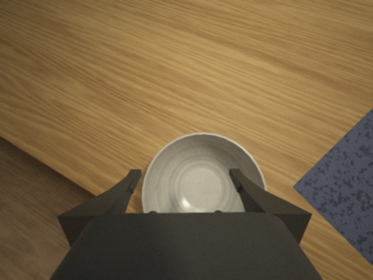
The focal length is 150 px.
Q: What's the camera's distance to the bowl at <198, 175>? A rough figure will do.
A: That's 31 centimeters.
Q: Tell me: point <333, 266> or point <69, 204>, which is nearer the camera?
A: Point <333, 266> is nearer.
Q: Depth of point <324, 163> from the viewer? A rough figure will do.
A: Estimated at 30 centimeters.
